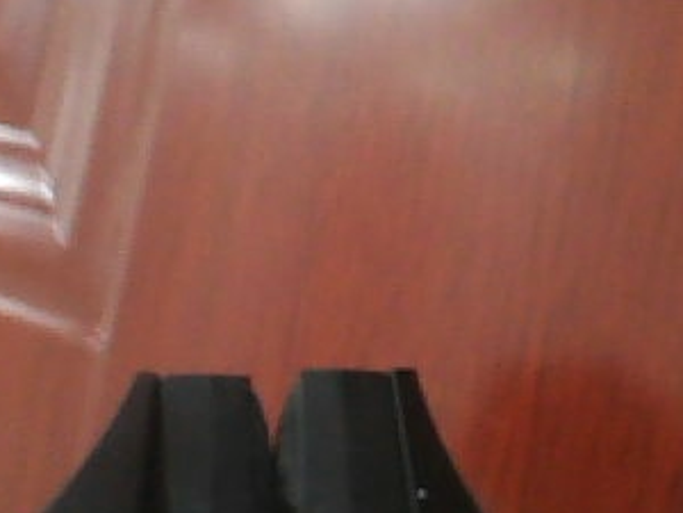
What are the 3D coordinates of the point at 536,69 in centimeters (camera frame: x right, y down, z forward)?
(2.7, -2.6, 15.8)

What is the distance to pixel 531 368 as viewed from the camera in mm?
158

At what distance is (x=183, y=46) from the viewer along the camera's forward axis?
172mm

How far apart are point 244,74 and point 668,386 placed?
7.4 centimetres

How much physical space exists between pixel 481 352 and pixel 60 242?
0.228ft

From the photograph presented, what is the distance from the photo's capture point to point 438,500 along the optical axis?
9.4 centimetres

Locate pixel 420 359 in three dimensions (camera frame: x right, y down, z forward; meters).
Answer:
(0.011, 0.015, 0.164)

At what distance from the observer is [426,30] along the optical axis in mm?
160

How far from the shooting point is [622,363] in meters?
0.154

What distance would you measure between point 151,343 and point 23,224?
0.096 ft

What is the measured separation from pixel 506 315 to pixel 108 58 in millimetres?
74

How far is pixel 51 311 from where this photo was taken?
0.181 meters

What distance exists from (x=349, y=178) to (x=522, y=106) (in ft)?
0.087

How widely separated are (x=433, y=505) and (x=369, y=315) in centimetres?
7.3

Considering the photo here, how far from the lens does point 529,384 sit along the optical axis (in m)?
0.158

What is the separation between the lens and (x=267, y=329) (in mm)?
170

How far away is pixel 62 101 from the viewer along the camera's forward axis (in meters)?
0.180

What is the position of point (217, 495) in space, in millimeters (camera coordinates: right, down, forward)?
(-10, 20, 96)
